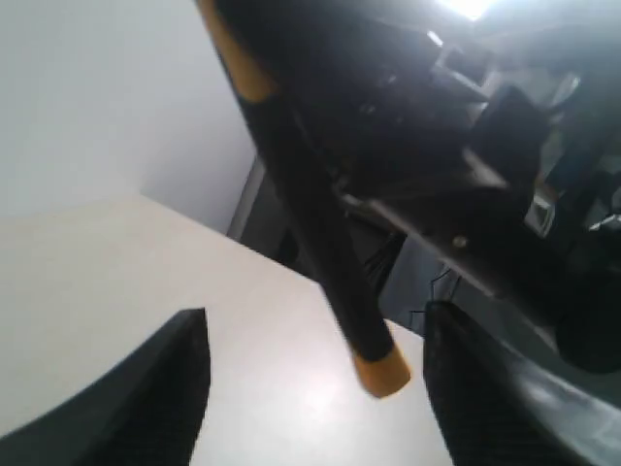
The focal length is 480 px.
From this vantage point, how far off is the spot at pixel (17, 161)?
62.2 centimetres.

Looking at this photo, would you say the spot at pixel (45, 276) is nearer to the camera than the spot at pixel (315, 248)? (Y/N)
N.

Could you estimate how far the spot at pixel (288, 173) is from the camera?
18.3 centimetres.

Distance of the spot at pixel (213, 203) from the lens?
124.4 centimetres.

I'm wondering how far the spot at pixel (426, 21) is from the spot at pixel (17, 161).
61.2 centimetres.

